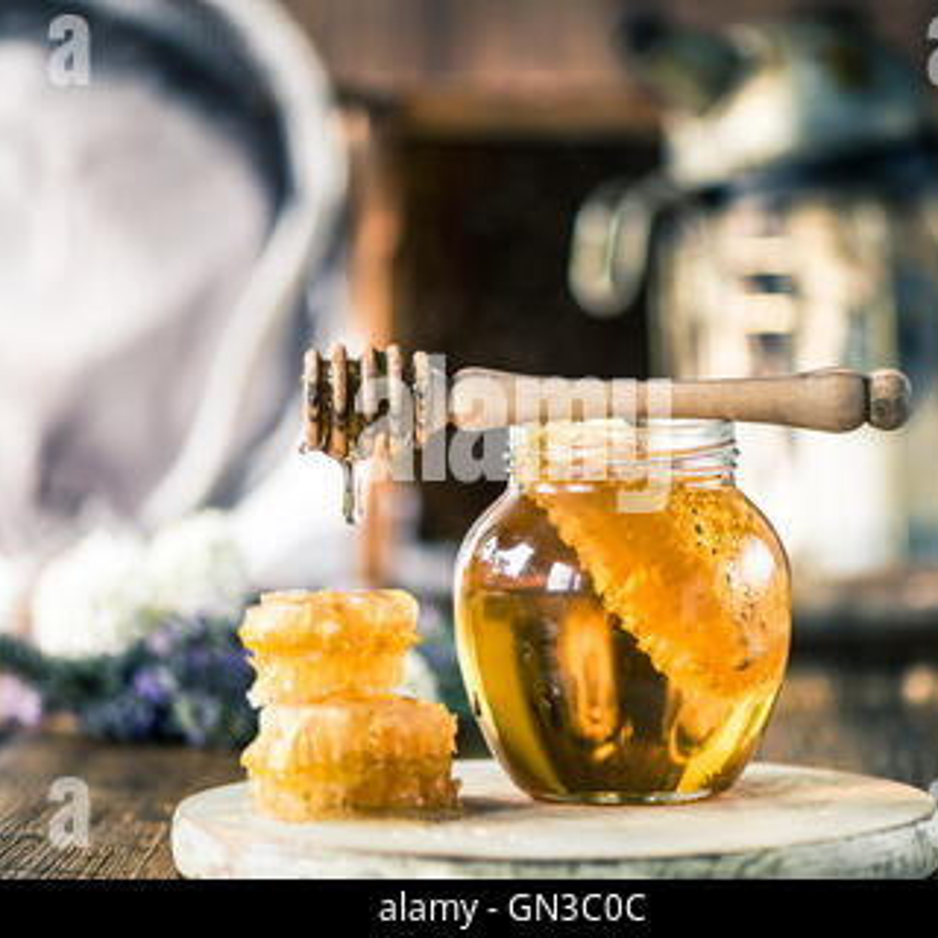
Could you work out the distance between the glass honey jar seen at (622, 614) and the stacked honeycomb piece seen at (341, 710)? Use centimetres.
~7.9 centimetres
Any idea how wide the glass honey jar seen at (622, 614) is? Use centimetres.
~9.0 centimetres
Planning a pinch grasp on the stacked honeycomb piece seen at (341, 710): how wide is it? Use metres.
~0.053 metres
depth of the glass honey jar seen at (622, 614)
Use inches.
~29.0 inches
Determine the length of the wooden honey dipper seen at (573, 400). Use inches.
~6.3 inches
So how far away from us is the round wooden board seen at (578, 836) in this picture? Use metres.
~0.698 metres
